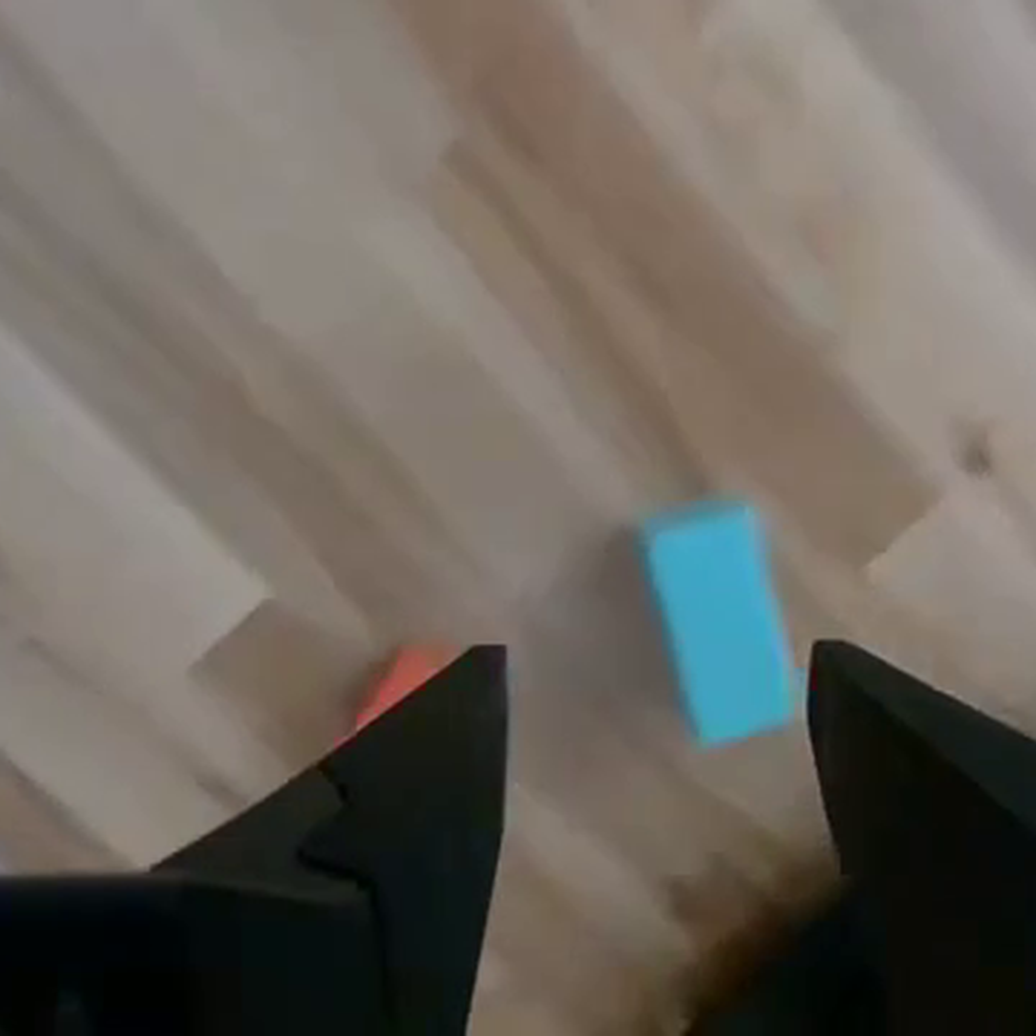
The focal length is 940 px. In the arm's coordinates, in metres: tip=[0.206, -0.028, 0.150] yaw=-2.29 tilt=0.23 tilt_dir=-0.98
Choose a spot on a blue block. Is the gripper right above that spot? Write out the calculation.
Blue block: at (700, 542)
Spot straight below the gripper: (585, 507)
Error right in the image ≈ 0.029 m
Error up in the image ≈ -0.007 m
Image right, in the arm's axes = (cos(yaw), sin(yaw)) = (cos(-2.29), sin(-2.29)) = (-0.659, -0.752)
Image up, in the arm's axes = (-sin(yaw), cos(yaw)) = (0.752, -0.659)
Move = error right × image right + error up × image up = 0.029 × (-0.659, -0.752) + (-0.007) × (0.752, -0.659) = (-0.024, -0.017) m
Target = tip + move = (0.206, -0.028) + (-0.024, -0.017) = (0.182, -0.045) m
Distance to move = √((-0.024)² + (-0.017)²) = 0.029 m
Lined up (within 0.02 m)? 0.029 ≥ 0.02, so no
